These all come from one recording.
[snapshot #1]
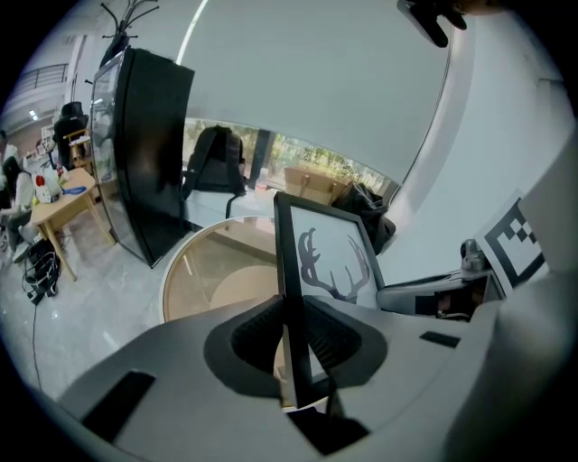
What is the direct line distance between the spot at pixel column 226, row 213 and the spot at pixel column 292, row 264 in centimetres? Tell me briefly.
Close to 72.2 centimetres.
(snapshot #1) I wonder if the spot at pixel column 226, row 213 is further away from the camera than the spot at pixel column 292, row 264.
Yes
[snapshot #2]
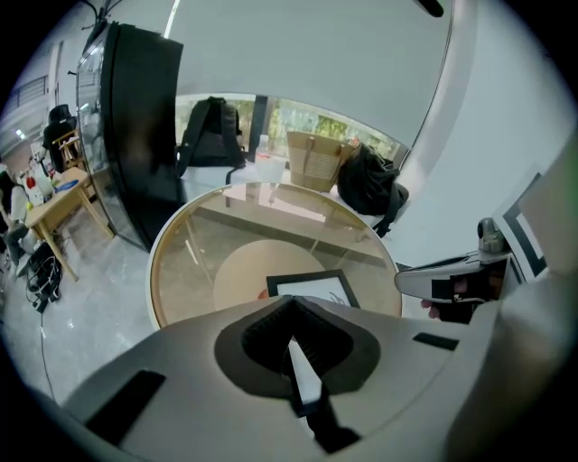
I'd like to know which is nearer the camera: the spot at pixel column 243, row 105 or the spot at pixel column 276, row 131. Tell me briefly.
The spot at pixel column 243, row 105, by the look of it.
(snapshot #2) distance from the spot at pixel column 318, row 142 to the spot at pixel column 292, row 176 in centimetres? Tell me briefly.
Straight line: 20.7 centimetres.
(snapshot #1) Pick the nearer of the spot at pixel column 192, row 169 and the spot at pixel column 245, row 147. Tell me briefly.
The spot at pixel column 192, row 169 is the nearer one.
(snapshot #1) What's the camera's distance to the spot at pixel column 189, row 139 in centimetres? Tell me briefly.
Its depth is about 104.0 centimetres.
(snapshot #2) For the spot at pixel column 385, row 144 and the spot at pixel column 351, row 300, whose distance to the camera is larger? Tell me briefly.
Probably the spot at pixel column 385, row 144.
